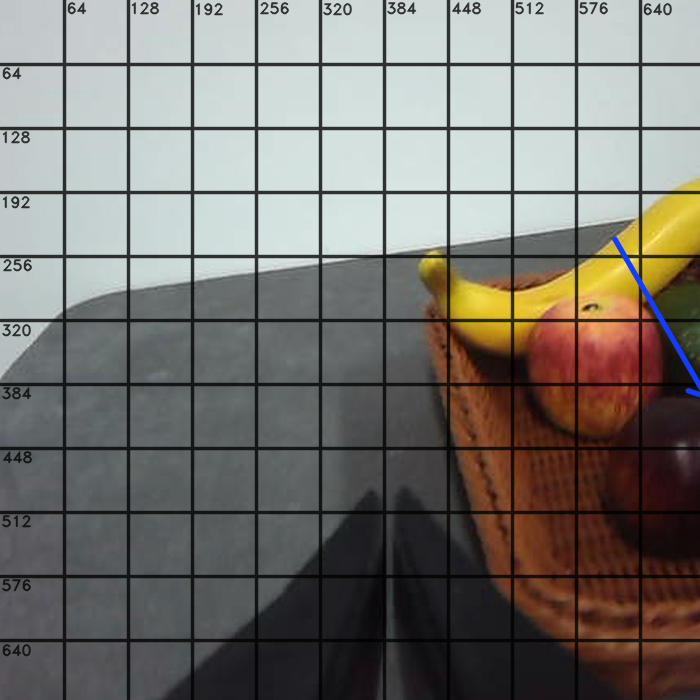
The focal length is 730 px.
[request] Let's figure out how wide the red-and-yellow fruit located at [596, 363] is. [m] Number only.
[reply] 0.066
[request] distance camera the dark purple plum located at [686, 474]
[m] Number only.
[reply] 0.285
